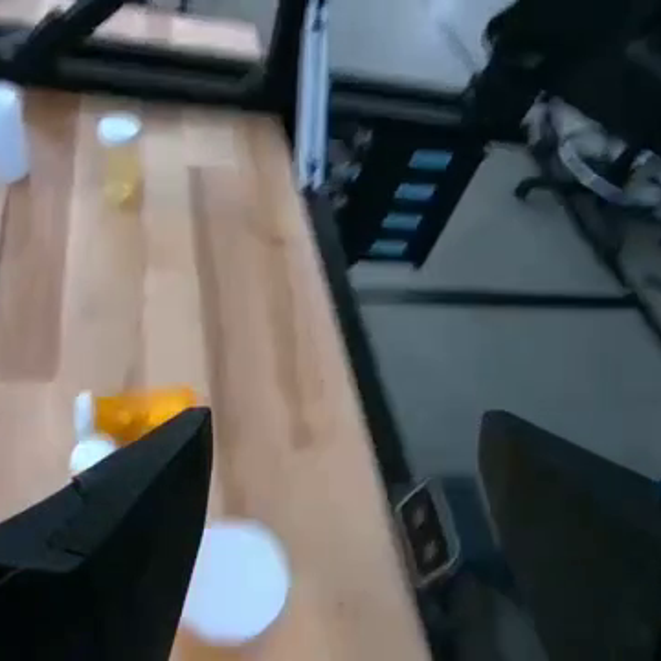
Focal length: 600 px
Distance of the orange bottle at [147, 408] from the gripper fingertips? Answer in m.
0.237
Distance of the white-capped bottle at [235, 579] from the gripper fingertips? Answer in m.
0.148
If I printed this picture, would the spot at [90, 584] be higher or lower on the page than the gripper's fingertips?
lower
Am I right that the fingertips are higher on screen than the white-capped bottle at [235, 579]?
yes
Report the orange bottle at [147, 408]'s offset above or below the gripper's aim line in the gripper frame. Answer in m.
0.093 down
